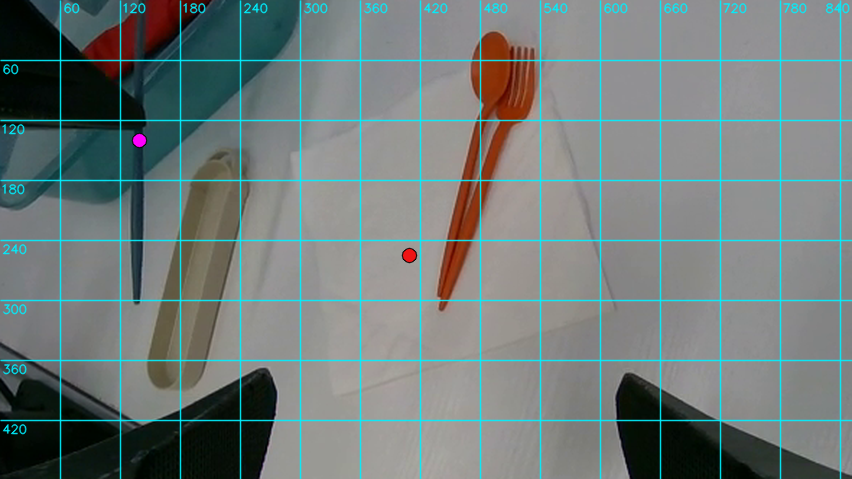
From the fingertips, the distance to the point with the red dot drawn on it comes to twenty-five centimetres.
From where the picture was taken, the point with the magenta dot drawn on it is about forty centimetres away.
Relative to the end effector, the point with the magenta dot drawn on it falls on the left.
